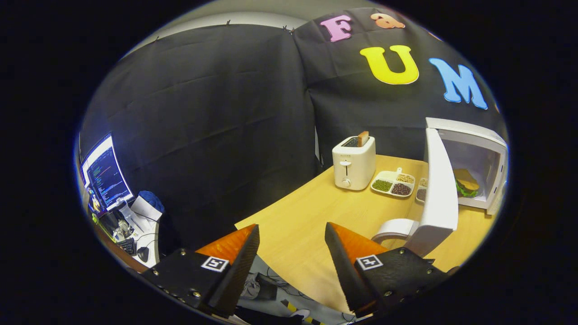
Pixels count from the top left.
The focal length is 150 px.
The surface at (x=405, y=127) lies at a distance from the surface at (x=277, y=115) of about 728mm.
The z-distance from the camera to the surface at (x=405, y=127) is 580mm.
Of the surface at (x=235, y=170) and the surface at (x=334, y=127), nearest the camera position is the surface at (x=235, y=170).
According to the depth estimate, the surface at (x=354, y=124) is 813mm from the camera.
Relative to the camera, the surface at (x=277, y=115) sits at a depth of 808mm.
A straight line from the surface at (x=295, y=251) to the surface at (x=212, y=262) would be 300mm long.
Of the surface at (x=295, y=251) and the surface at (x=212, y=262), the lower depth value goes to the surface at (x=212, y=262).
